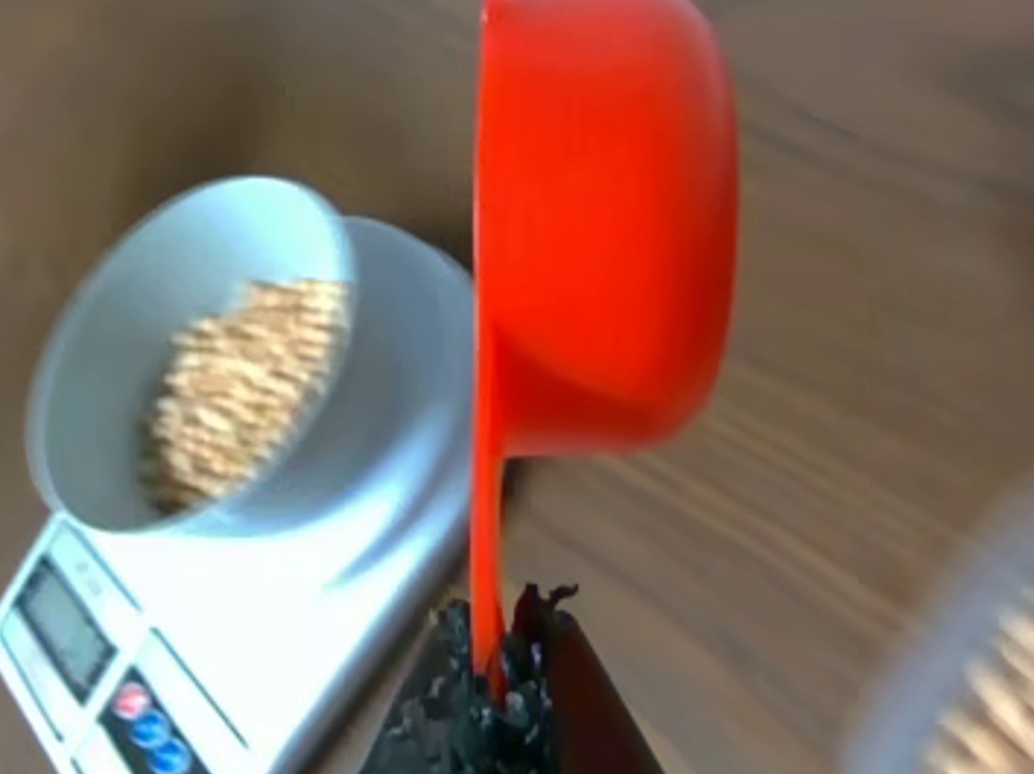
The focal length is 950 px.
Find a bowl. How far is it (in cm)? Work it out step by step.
Location: (246, 229)
Edge pixels: (116, 534), (273, 179)
Apparent size = √((273 − 116)² + (534 − 179)²) = 388 px
Actual size ≈ 12.0 cm
Distance = focal length × actual size / apparent size = 950 × 12.0 / 388 = 29.4 cm
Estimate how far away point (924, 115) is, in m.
0.303
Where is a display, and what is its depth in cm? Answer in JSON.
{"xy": [80, 649], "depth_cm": 34.3}
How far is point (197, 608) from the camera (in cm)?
31.9
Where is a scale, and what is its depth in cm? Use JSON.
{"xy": [188, 644], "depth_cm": 31.6}
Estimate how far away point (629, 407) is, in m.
0.111
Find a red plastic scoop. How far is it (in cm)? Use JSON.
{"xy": [606, 173], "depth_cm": 10.5}
